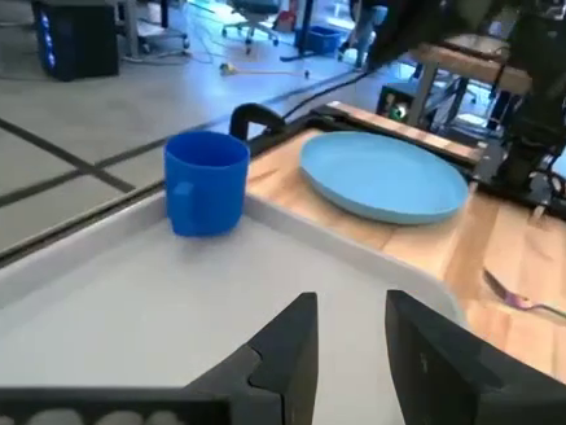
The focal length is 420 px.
The dark blue mug at pixel <206, 156> is positioned to the gripper's left.
With the gripper as reference, the fork at pixel <514, 299> sits to the right.
Along the tool axis, the dark blue mug at pixel <206, 156> sits beyond the tool tip by 38.3 cm.
